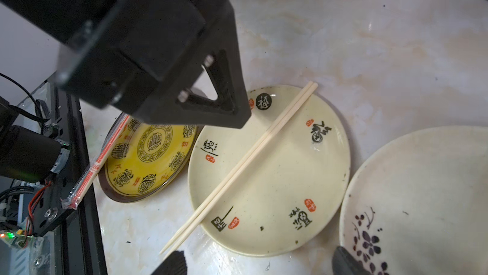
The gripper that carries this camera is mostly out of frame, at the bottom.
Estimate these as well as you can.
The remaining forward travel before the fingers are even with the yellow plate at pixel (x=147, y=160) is 15.7 centimetres.
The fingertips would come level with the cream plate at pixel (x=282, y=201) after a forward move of 7.6 centimetres.
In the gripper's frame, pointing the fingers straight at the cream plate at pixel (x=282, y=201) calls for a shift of 2.0 centimetres right and 3.3 centimetres down.
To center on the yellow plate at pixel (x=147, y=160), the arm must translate left.
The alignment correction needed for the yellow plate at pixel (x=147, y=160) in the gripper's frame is 14.0 centimetres left and 4.2 centimetres down.
